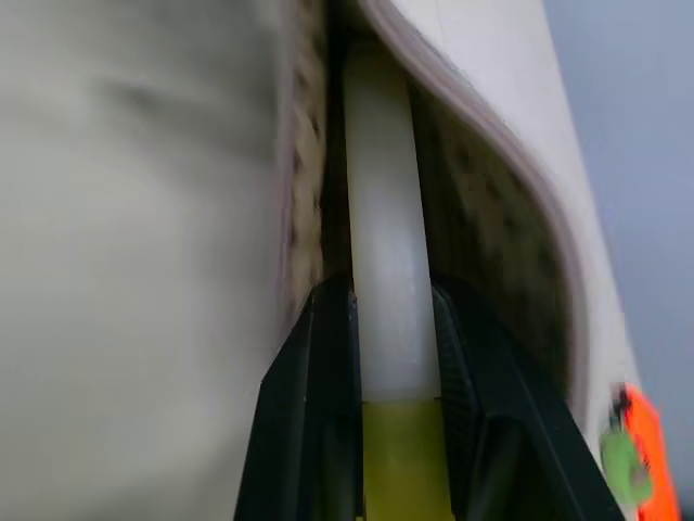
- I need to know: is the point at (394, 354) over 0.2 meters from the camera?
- no
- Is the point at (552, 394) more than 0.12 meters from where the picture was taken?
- no
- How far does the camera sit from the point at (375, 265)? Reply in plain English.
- The camera's distance to the point at (375, 265) comes out to 0.081 meters.
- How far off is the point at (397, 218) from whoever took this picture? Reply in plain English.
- The estimated depth of the point at (397, 218) from the camera is 0.084 meters.
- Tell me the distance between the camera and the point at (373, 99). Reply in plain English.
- The camera's distance to the point at (373, 99) comes out to 0.091 meters.
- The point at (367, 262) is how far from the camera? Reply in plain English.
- In camera coordinates, the point at (367, 262) has a depth of 0.081 meters.
